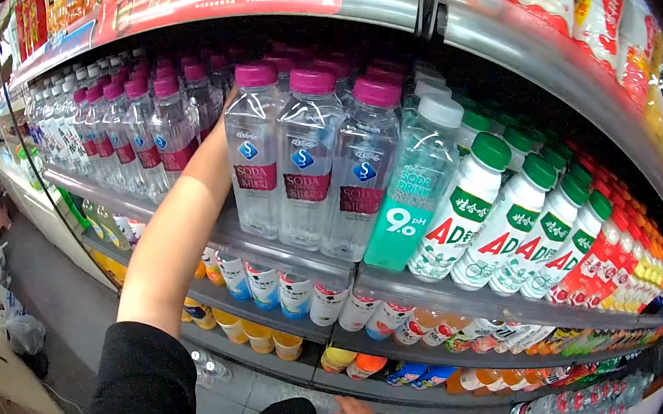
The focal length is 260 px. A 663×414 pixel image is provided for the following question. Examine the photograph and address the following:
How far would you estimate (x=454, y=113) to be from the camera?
0.632ft

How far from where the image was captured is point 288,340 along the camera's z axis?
0.635 metres

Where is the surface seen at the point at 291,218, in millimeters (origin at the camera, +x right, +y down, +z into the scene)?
(-49, 15, 323)

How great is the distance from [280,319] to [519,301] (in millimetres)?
491

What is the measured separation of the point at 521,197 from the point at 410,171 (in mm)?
126

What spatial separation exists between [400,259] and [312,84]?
22.1 cm

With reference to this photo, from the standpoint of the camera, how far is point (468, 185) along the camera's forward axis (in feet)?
0.726

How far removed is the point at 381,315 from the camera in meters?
0.477

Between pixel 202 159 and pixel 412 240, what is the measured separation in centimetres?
25.3

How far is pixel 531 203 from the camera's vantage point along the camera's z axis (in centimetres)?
21.3

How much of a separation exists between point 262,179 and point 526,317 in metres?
0.437

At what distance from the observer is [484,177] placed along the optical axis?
0.217 meters

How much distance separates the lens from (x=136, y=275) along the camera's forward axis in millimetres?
210

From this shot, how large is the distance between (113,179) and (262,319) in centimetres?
44.7

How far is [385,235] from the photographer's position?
0.933ft

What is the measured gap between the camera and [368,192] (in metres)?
0.250

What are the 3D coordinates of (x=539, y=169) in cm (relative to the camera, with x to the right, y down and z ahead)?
(20.6, -3.9, 19.6)

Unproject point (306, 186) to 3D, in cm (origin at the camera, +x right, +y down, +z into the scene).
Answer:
(-2.5, -2.0, 25.8)
